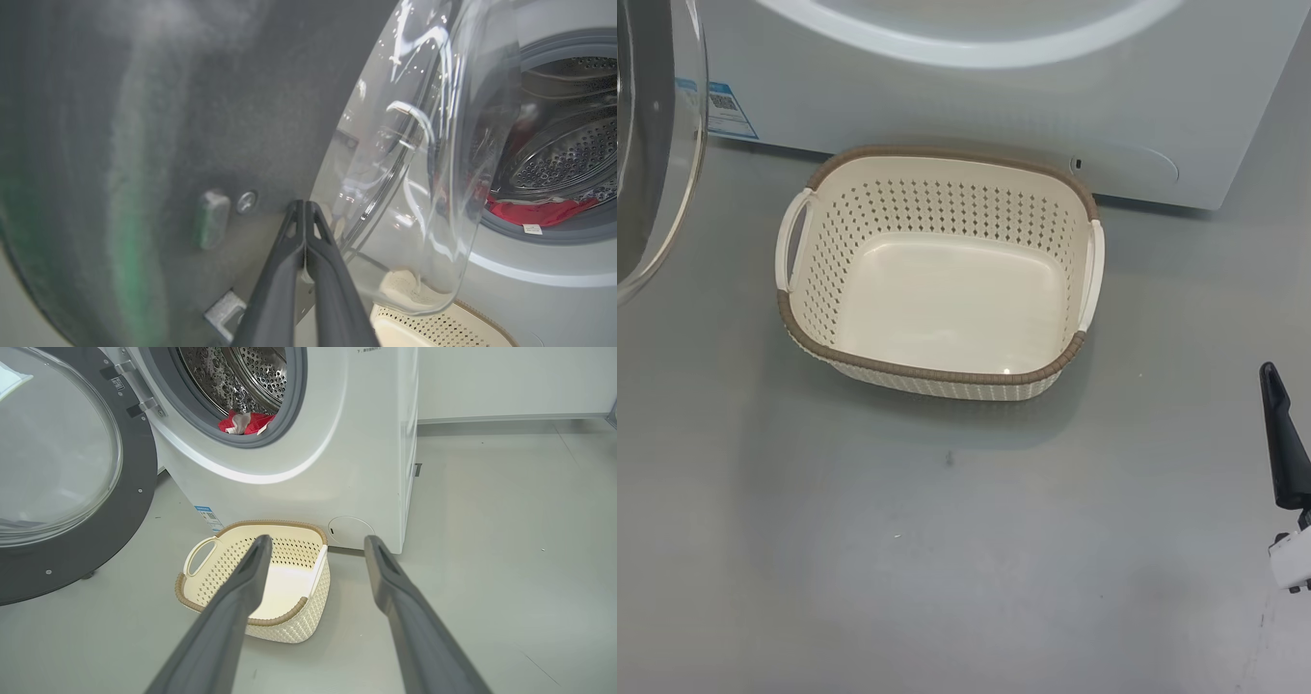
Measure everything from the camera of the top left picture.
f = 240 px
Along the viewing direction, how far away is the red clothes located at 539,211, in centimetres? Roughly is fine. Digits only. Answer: 41
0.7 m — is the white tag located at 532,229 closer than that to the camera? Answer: Yep
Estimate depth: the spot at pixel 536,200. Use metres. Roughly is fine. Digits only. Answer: 0.41
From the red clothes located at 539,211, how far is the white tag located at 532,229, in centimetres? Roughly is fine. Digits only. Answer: 3
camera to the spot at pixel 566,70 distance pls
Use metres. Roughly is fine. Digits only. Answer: 0.31
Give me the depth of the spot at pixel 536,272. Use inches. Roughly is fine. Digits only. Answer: 16
